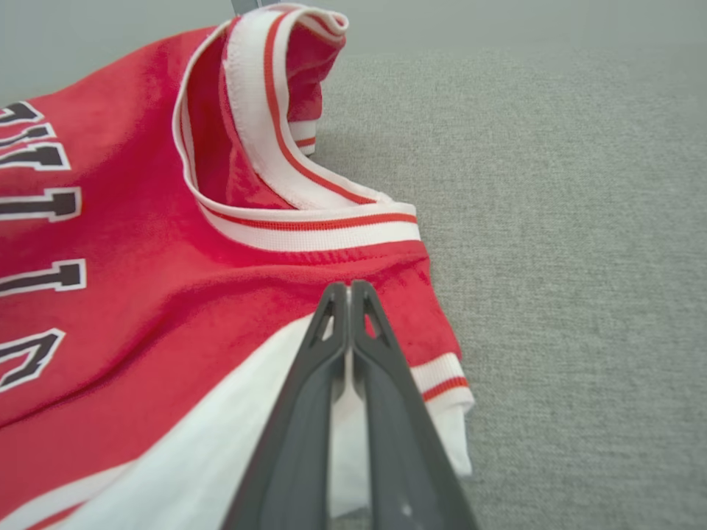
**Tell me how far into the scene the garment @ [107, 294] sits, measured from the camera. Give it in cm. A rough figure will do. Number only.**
14

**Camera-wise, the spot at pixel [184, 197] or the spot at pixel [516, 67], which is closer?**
spot at pixel [184, 197]

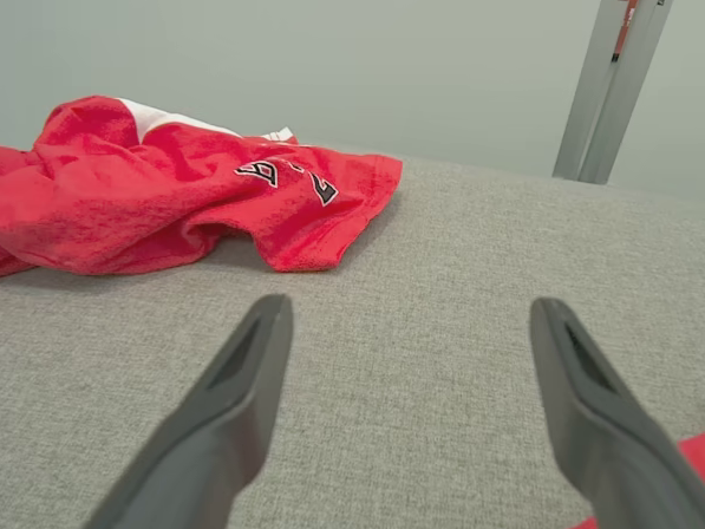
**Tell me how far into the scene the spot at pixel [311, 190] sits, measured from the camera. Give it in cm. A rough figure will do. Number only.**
31

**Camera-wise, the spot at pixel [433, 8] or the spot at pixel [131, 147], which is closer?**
spot at pixel [131, 147]

